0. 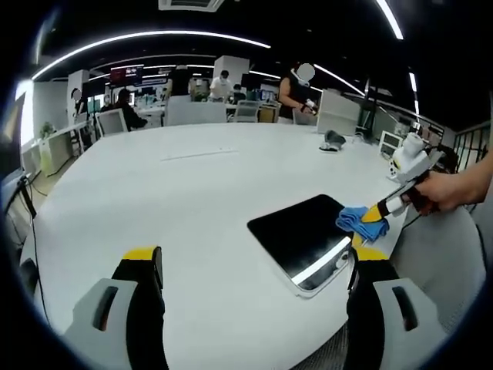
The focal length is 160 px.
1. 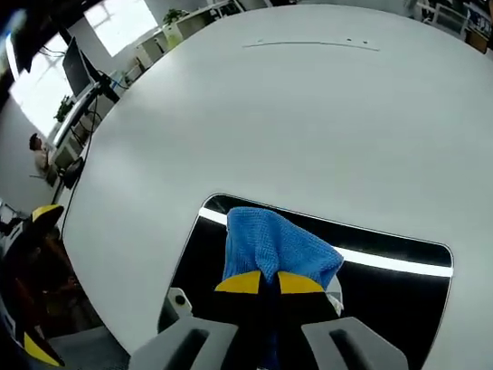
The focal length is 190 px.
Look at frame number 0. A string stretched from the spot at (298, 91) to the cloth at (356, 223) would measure 1.67 meters.
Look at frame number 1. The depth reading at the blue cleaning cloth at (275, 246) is 0.12 meters.
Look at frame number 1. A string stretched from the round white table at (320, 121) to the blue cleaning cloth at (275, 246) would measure 0.14 meters.
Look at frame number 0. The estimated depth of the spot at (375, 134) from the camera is 1.51 meters.
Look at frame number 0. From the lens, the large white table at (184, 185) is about 0.39 meters away.
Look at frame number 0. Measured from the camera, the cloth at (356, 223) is 0.28 meters away.
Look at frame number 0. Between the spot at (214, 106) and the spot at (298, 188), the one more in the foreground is the spot at (298, 188).
